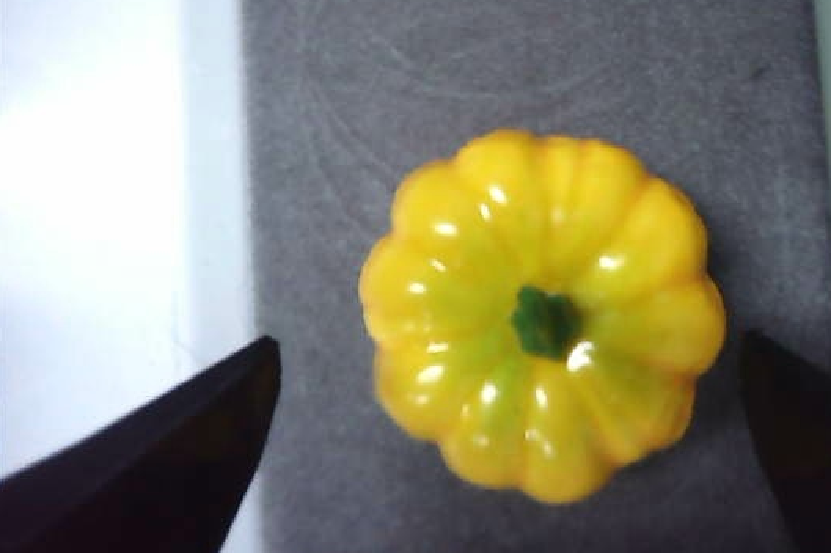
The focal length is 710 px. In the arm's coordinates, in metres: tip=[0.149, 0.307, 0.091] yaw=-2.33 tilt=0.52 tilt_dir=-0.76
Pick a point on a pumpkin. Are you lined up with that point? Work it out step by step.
Pumpkin: at (544, 316)
Where the gripper would land: (514, 350)
Error right in the picture ≈ 0.006 m
Error up in the picture ≈ 0.007 m
Picture right, in the arm's axes = (cos(yaw), sin(yaw)) = (cos(-2.33), sin(-2.33)) = (-0.688, -0.725)
Picture up, in the arm's axes = (-sin(yaw), cos(yaw)) = (0.725, -0.688)
Move = error right * picture right + error up * picture up = 0.006 * (-0.688, -0.725) + 0.007 * (0.725, -0.688) = (0.001, -0.009) m
New position = tip + move = (0.149, 0.307) + (0.001, -0.009) = (0.150, 0.298) m
Length of the move = sqrt(0.001^2 + (-0.009)^2) = 0.009 m
Lined up (within 0.02 m)? 0.009 < 0.02, so yes
